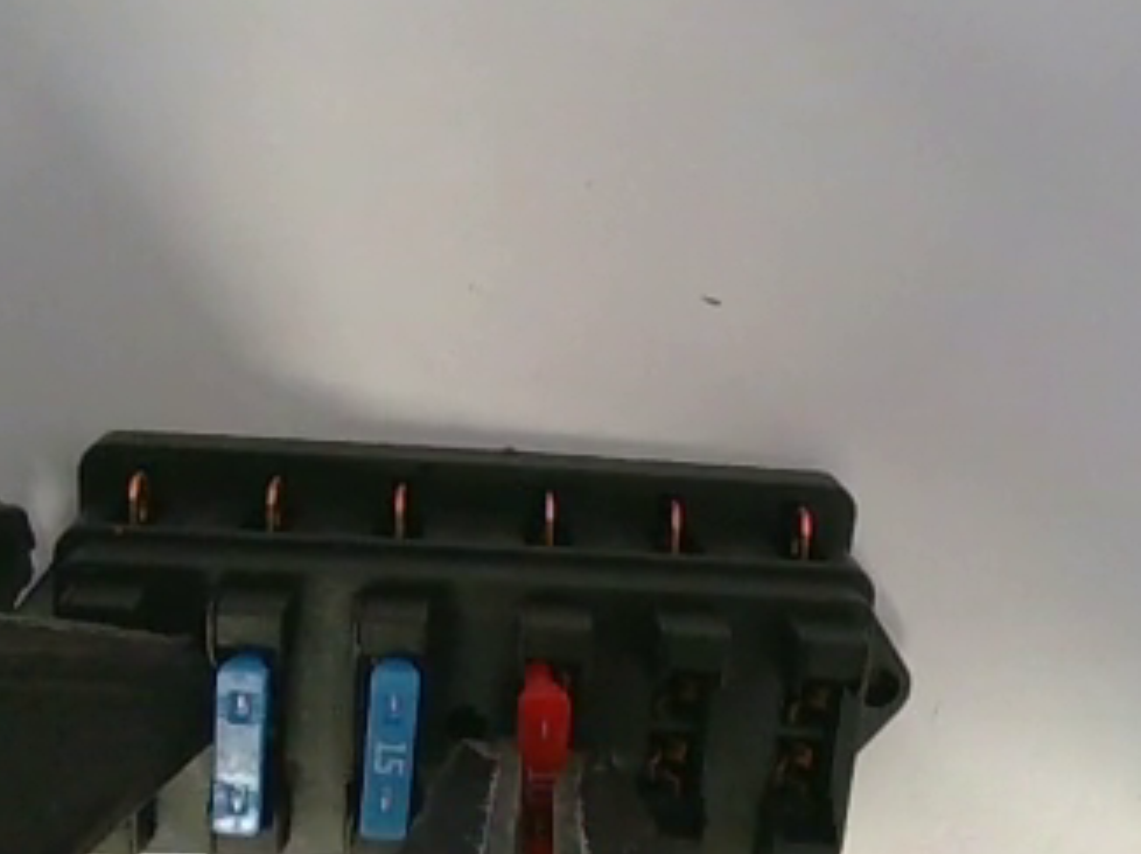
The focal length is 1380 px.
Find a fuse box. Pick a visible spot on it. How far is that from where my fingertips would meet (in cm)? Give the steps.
Where the fingertips would meet: pixel (510, 778), depth ~ 14.9 cm
Fuse box: pixel (393, 603), depth ~ 15.0 cm
Forward = object depth - fingertip depth = 15.0 - 14.9 = 0.1 cm
Right of the fingertips ~ -1.3 cm
Down from the fingertips ~ -1.9 cm
Total distance = sqrt(forward**2 + right**2 + down**2) = sqrt(0.1**2 + (-1.3)**2 + (-1.9)**2) = 2.3 cm
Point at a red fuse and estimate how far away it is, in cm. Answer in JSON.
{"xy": [540, 715], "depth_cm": 14.6}
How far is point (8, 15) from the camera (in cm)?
15.5
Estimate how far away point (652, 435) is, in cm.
17.4
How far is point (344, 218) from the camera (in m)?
0.164
